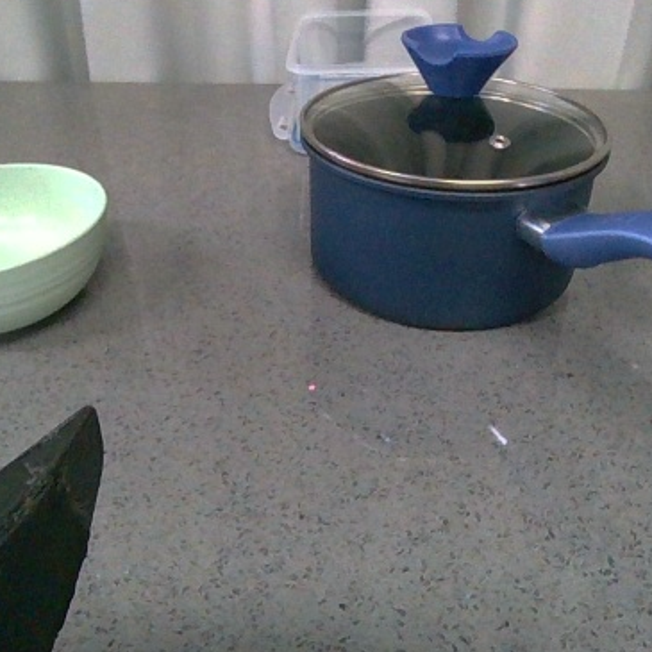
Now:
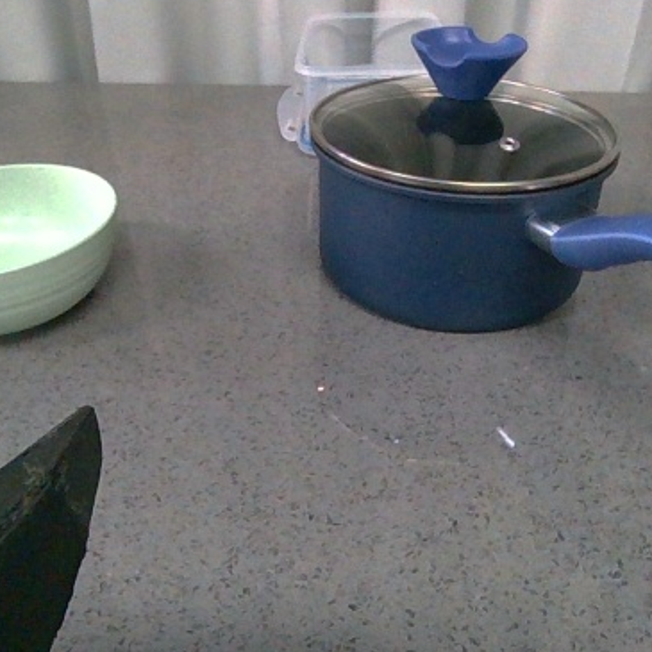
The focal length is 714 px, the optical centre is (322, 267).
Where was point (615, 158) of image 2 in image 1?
[605, 155]
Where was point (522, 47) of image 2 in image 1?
[512, 44]
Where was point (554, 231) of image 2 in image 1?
[545, 228]
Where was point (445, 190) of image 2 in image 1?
[436, 188]
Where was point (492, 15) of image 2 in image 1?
[484, 12]
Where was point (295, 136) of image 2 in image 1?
[287, 135]
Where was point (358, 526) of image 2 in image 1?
[348, 525]
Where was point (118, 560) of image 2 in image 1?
[107, 561]
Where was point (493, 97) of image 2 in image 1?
[484, 94]
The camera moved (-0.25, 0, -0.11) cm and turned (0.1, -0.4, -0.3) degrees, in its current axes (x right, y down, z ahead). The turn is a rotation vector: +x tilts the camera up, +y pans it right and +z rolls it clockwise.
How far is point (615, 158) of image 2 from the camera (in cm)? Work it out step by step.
Same point in image 1: (605, 155)
Lens distortion: small
With the camera's turn undone = (605, 155) rotated by (-0.1, 0.4, 0.3) degrees = (611, 157)
Disparity in x = 611 − 615 = -4 px, too small to triangulate
Depth by eye ≈ 36.4 cm
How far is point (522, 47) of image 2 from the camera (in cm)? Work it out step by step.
Same point in image 1: (512, 44)
Lens distortion: small
With the camera's turn undone = (512, 44) rotated by (-0.1, 0.4, 0.3) degrees = (518, 46)
Disparity in x = 518 − 522 = -4 px, too small to triangulate
Depth by eye ≈ 37.4 cm
